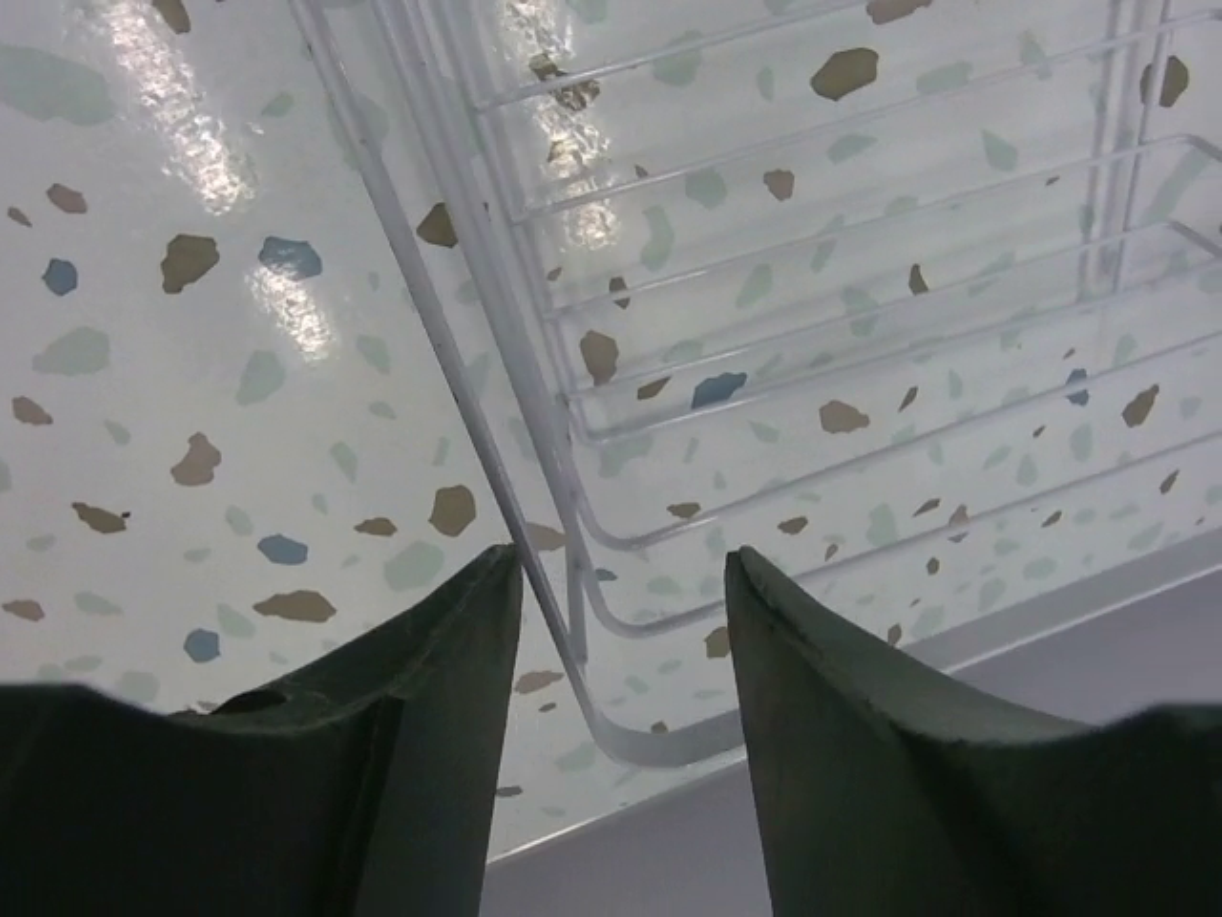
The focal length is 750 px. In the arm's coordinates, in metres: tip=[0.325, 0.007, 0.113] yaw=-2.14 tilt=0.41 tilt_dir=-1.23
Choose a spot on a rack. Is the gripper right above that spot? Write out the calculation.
Rack: at (875, 258)
Going straight down, the gripper lands at: (536, 354)
Offset right in the picture: about 0.114 m
Offset up in the picture: about 0.022 m
Picture right, in the arm's axes = (cos(yaw), sin(yaw)) = (cos(-2.14), sin(-2.14)) = (-0.539, -0.842)
Picture up, in the arm's axes = (-sin(yaw), cos(yaw)) = (0.842, -0.539)
Move = offset right * picture right + offset up * picture up = 0.114 * (-0.539, -0.842) + 0.022 * (0.842, -0.539) = (-0.043, -0.108) m
New position = tip + move = (0.325, 0.007) + (-0.043, -0.108) = (0.282, -0.101) m
Distance to move = sqrt((-0.043)^2 + (-0.108)^2) = 0.116 m
Lined up (within 0.02 m)? 0.116 >= 0.02, so no
